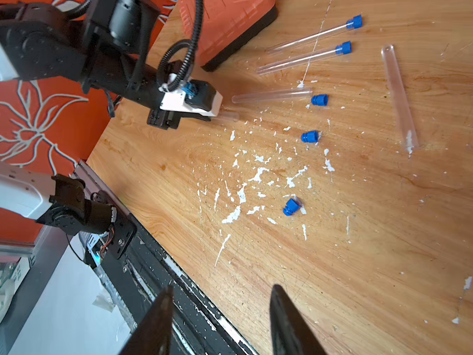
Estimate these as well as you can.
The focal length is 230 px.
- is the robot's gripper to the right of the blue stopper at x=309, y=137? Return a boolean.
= false
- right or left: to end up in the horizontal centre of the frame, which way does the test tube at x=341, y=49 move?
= left
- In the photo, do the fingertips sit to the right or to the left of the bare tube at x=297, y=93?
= left
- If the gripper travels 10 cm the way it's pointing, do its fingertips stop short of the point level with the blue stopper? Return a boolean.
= true
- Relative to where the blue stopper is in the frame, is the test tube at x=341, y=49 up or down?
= up
